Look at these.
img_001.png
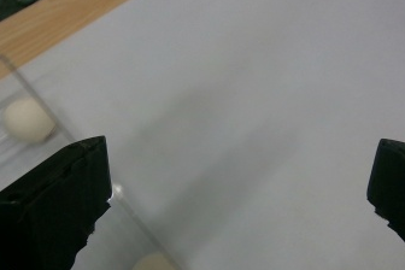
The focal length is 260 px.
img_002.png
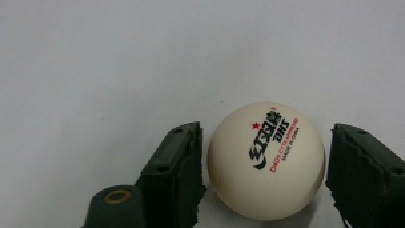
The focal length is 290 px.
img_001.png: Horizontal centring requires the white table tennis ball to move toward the right.
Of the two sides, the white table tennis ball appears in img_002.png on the right.
